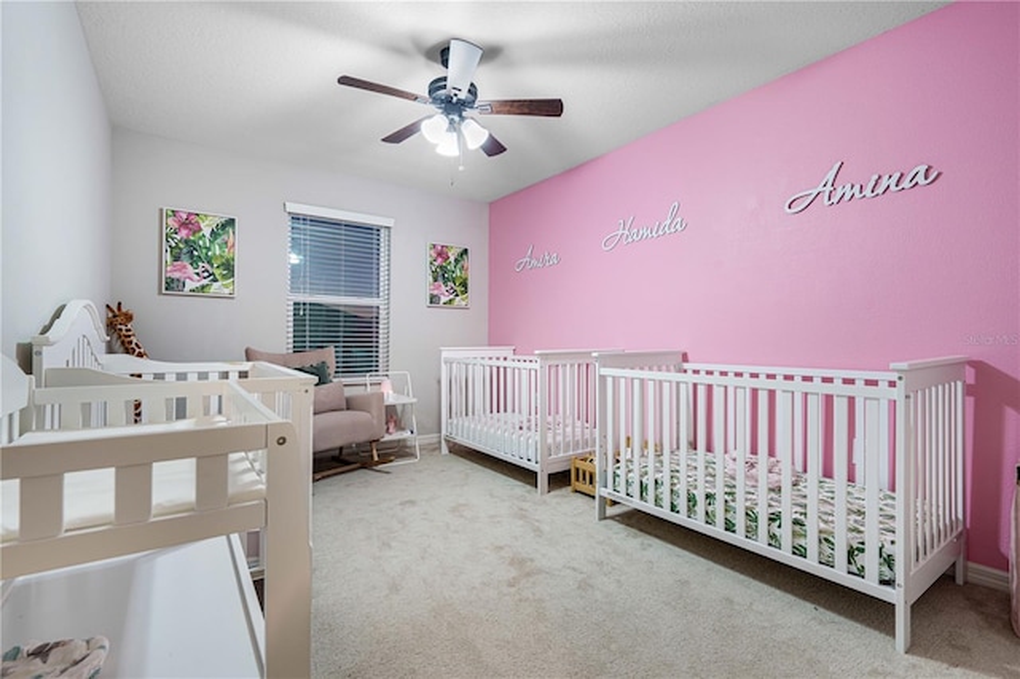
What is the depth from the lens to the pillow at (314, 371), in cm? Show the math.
Opposite edges: (295, 370), (326, 362)
Real span across the view: about 23.6 cm
Span in the image = sqrt((326 - 295)^2 + (370 - 362)^2) = 32 px
Focal length: about 470 px
Depth = focal length * real span / span in the image = 470 * 23.6 / 32 = 346.6 cm
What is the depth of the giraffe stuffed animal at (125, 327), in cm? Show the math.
Opposite edges: (117, 301), (137, 357)
Real span across the view: about 35.7 cm
Span in the image = sqrt((137 - 117)^2 + (357 - 301)^2) = 59 px
Depth = focal length * real span / span in the image = 470 * 35.7 / 59 = 284.4 cm
